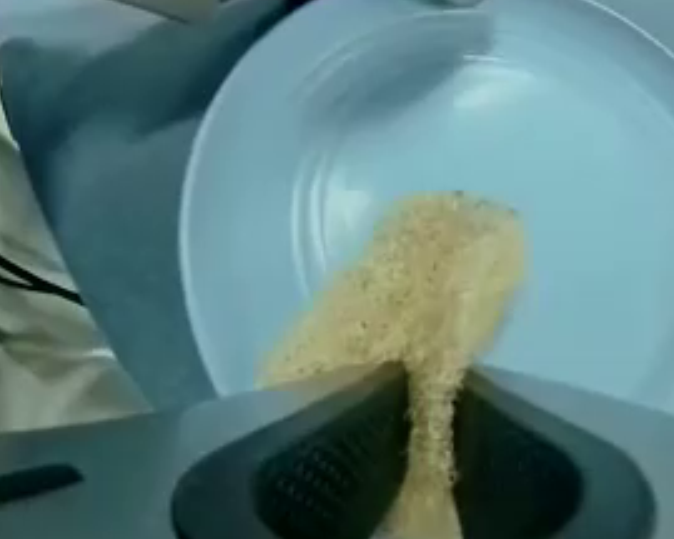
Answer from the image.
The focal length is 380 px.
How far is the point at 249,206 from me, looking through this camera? approx. 14.1 centimetres
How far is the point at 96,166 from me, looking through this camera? approx. 16.5 centimetres
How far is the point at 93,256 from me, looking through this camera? approx. 15.6 centimetres
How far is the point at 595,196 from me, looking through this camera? approx. 14.4 centimetres
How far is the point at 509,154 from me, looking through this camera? approx. 15.2 centimetres
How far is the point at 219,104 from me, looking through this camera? approx. 13.4 centimetres
